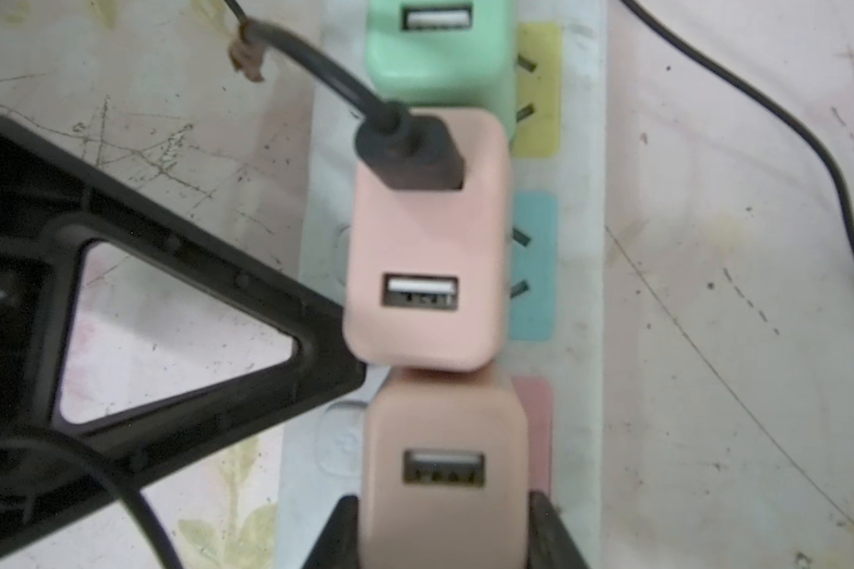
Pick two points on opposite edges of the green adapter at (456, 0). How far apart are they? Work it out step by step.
Real span ≈ 2.6 cm
Edge pixels: (369, 0), (515, 0)
Apparent span = 515 - 369 = 146 px
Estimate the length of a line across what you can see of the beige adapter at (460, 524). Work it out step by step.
Real span ≈ 2.6 cm
Edge pixels: (358, 520), (526, 527)
Apparent span = sqrt((526 - 358)^2 + (527 - 520)^2) = 168 px
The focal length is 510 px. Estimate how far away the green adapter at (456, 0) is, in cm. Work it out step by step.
Distance from the camera = focal length * real span / apparent span = 510 * 2.6 / 146 = 9.1 cm
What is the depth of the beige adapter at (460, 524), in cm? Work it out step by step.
Distance from the camera = focal length * real span / apparent span = 510 * 2.6 / 168 = 7.9 cm
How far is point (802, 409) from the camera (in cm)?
13.8
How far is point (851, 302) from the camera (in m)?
0.139
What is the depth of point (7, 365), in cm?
8.2
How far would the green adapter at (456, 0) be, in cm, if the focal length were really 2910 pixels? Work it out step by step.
Distance from the camera = focal length * real span / apparent span = 2910 * 2.6 / 146 = 51.8 cm
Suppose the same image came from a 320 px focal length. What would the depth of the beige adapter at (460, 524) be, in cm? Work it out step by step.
Distance from the camera = focal length * real span / apparent span = 320 * 2.6 / 168 = 5.0 cm
